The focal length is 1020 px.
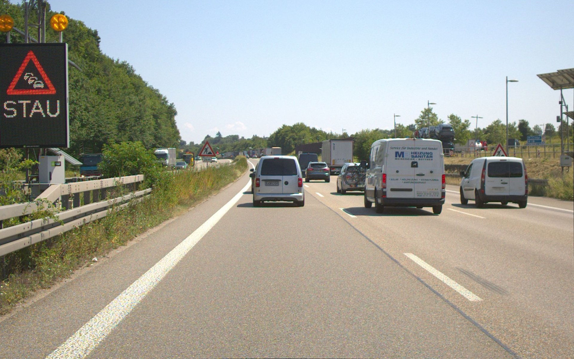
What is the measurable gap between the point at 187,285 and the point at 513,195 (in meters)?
23.2

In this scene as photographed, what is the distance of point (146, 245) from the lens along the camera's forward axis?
19.3 m

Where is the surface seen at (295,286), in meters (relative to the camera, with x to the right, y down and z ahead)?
(0.14, 1.40, 13.07)

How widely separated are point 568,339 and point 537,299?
2.71 metres

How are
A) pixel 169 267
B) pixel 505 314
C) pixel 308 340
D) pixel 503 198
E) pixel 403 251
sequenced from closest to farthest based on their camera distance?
1. pixel 308 340
2. pixel 505 314
3. pixel 169 267
4. pixel 403 251
5. pixel 503 198

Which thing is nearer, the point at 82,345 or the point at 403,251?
the point at 82,345

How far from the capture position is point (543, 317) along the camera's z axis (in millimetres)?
10603

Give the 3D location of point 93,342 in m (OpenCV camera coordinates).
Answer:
(-1.68, 1.44, 8.95)

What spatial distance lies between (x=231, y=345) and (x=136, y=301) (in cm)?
299

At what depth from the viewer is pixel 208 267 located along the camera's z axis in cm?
1536

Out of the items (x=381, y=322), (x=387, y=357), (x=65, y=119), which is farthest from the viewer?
(x=65, y=119)

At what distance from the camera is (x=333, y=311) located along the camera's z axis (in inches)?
426

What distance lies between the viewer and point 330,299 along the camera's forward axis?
464 inches

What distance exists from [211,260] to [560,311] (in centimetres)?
693

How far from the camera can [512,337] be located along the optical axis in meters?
9.41

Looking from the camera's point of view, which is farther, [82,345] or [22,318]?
[22,318]

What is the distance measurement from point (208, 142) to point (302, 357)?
58483mm

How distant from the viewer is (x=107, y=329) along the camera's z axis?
9.67 meters

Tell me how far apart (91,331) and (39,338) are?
494 millimetres

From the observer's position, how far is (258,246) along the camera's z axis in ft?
63.8

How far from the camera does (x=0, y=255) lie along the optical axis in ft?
37.5

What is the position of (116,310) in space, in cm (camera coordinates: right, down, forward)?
(-178, 141, 1083)
